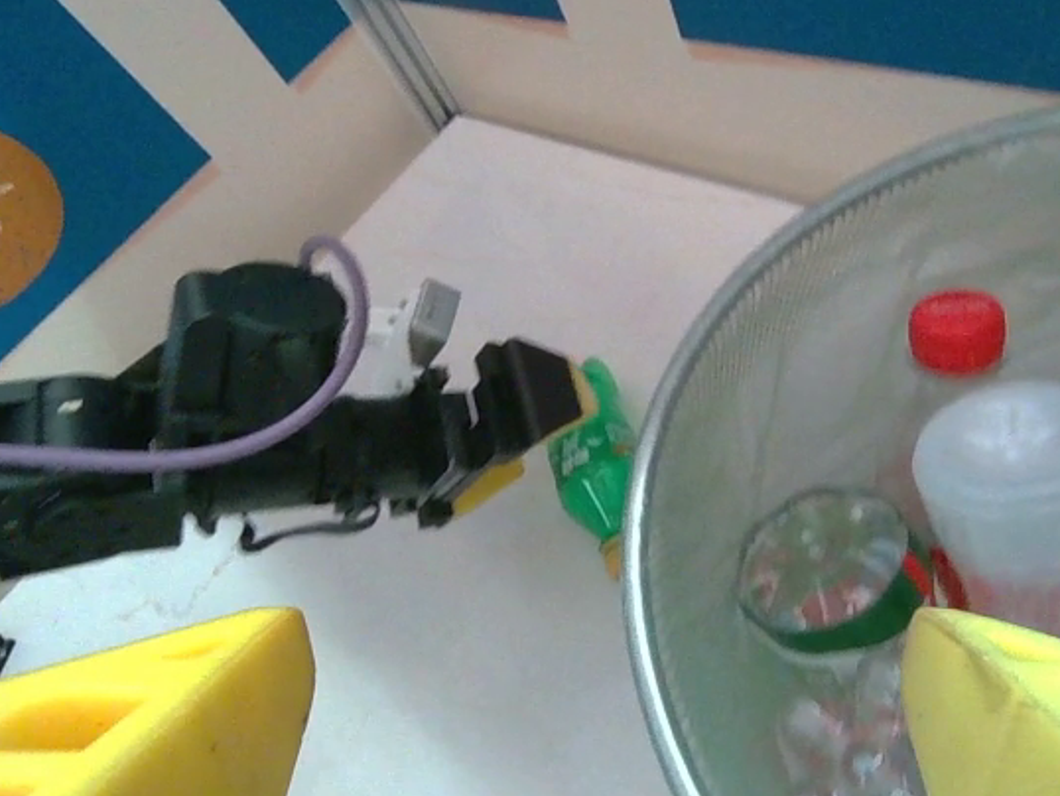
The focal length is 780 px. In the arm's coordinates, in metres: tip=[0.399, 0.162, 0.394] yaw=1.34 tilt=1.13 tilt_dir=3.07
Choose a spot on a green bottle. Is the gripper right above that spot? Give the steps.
Green bottle: pixel (597, 462)
Where the gripper would land: (764, 789)
Error right in the picture ≈ -0.111 m
Error up in the picture ≈ 0.213 m
Picture right, in the arm's axes = (cos(yaw), sin(yaw)) = (cos(1.34), sin(1.34)) = (0.229, 0.973)
Picture up, in the arm's axes = (-sin(yaw), cos(yaw)) = (-0.973, 0.229)
Move = error right × picture right + error up × picture up = -0.111 × (0.229, 0.973) + 0.213 × (-0.973, 0.229) = (-0.233, -0.059) m
New position = tip + move = (0.399, 0.162) + (-0.233, -0.059) = (0.166, 0.103) m
Length of the move = √((-0.233)² + (-0.059)²) = 0.240 m
Lined up (within 0.02 m)? 0.240 ≥ 0.02, so no
